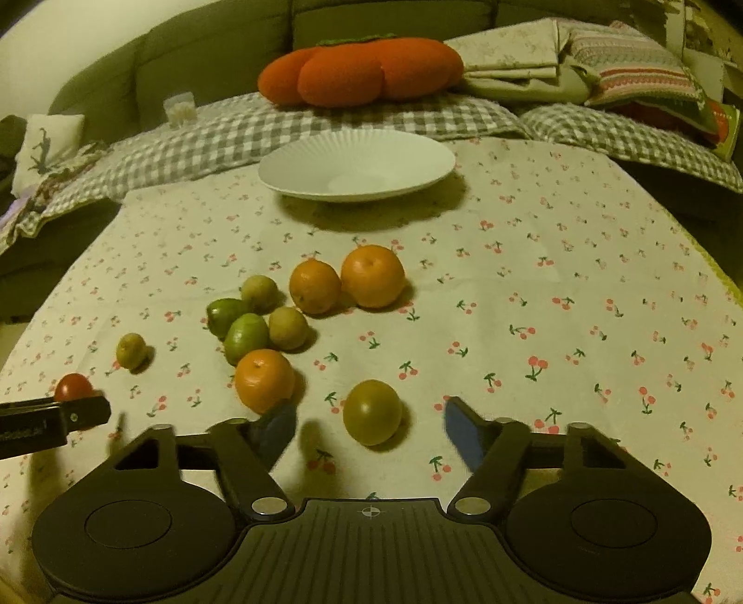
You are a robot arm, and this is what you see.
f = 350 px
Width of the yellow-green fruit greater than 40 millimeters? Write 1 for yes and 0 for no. 0
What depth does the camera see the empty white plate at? About 393 millimeters
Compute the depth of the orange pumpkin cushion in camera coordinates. About 399 millimeters
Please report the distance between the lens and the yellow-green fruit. About 155 millimeters
